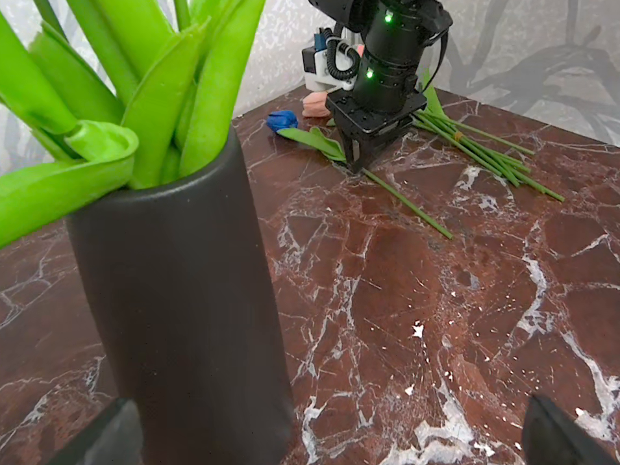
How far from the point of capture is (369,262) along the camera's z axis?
1.397ft

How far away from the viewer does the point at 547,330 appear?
1.194 ft

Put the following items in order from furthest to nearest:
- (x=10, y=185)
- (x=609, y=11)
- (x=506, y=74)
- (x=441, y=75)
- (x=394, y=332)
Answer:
(x=441, y=75), (x=506, y=74), (x=609, y=11), (x=394, y=332), (x=10, y=185)

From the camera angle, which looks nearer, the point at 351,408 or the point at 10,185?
the point at 10,185

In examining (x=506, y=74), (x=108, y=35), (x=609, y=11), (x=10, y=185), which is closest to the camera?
(x=10, y=185)

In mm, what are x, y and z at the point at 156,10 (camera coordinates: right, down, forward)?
(-53, -73, 147)

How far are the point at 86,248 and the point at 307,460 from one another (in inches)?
8.02

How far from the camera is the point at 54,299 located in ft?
1.357

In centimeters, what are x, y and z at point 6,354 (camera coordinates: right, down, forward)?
(-24.1, 8.7, 37.6)

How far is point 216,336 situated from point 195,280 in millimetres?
33

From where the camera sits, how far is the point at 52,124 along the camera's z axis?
0.140 metres

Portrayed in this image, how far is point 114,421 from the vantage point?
0.092 m

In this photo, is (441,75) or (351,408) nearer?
(351,408)

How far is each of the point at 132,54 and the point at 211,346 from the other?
12.1 centimetres

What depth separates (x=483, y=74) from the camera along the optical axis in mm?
685

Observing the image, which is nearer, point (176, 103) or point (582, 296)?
point (176, 103)

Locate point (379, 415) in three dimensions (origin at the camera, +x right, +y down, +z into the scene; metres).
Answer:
(0.050, 0.118, 0.323)

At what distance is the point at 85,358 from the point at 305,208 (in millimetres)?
239

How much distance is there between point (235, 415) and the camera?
0.241 m

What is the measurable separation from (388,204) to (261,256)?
29.5 centimetres

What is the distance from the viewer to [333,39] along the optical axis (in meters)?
0.466

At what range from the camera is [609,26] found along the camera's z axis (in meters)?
0.536

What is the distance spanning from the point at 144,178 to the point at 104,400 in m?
0.234
